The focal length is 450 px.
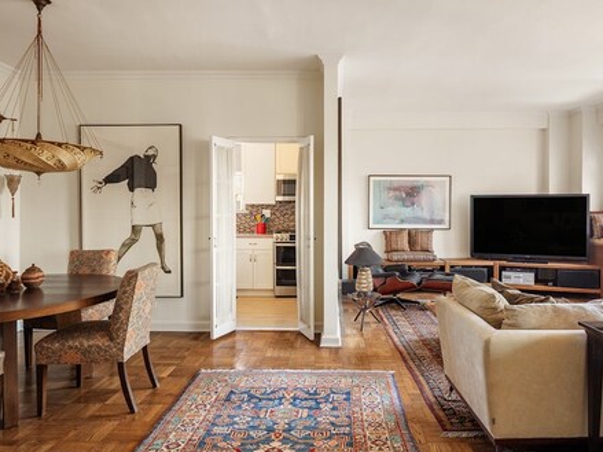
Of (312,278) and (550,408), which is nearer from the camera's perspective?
(550,408)

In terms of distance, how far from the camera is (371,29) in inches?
142

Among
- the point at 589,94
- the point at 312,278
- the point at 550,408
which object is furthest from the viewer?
the point at 589,94

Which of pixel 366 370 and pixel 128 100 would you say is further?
pixel 128 100

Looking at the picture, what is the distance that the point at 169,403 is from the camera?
3.04 meters

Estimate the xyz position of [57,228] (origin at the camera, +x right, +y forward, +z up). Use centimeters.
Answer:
(-261, 498, -3)

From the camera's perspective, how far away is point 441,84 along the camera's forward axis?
17.3ft

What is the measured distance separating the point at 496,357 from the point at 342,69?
3.52 metres

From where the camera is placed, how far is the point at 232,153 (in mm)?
4916

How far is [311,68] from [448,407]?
11.1 feet

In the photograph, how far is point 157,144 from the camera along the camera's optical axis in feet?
15.9

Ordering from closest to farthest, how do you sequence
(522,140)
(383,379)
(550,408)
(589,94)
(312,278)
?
(550,408) < (383,379) < (312,278) < (589,94) < (522,140)

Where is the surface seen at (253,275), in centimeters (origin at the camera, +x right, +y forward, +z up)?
(-73, 697, -76)

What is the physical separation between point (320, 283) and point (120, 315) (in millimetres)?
2220

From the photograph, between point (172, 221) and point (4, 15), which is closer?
point (4, 15)

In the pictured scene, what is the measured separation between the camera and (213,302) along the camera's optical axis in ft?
14.8

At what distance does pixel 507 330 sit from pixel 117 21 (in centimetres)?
350

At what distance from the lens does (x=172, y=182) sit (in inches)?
191

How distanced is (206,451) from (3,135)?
408 cm

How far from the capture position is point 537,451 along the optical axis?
224 centimetres

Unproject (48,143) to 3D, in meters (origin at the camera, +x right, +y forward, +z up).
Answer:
(-1.54, 2.85, 0.51)

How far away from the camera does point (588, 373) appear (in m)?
1.97

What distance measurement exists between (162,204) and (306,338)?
2078 mm
